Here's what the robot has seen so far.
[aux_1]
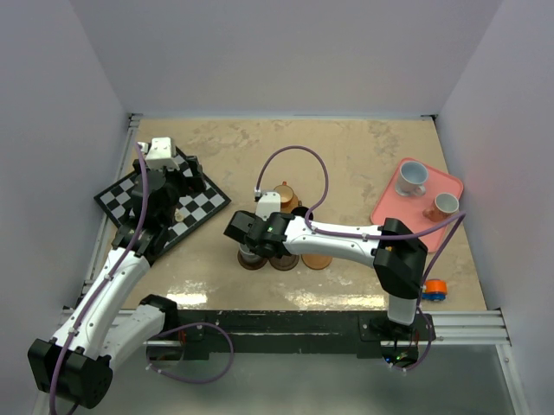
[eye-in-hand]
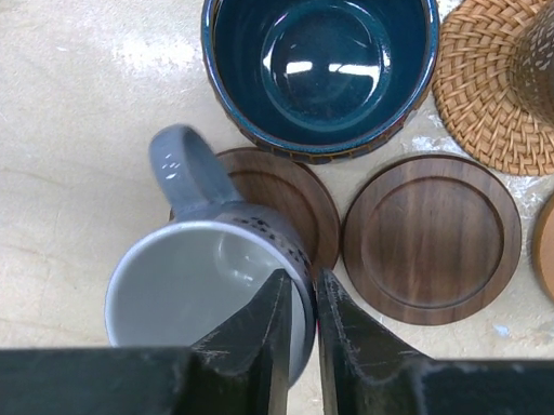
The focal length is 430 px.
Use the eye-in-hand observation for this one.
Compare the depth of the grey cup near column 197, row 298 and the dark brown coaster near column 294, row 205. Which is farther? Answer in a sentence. The dark brown coaster is further away.
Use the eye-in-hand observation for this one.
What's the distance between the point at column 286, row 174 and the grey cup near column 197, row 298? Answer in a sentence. They're about 7.4 cm apart.
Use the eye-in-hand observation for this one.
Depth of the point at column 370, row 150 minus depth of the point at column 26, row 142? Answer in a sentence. My estimate is -8.4 cm.
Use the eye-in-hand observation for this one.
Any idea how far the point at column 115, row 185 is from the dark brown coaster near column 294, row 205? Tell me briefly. 9.7 cm or so.
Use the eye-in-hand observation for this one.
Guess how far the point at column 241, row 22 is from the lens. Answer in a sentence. The point at column 241, row 22 sits about 16.3 cm away.
